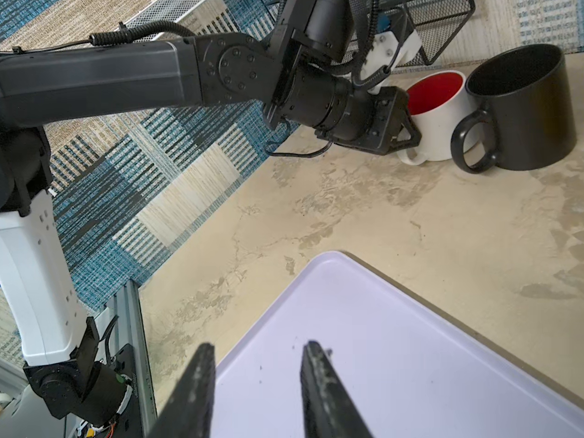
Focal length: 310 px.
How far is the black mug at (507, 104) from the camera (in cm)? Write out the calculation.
Physical span ≈ 12.2 cm
Edges: (500, 54), (517, 170)
Span in the image = √((517 - 500)² + (170 - 54)²) = 117 px
Distance from the camera = focal length × physical span / span in the image = 310 × 12.2 / 117 = 32.3 cm
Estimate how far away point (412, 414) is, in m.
0.25
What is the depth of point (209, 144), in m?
0.78
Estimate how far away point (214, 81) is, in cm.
27.9
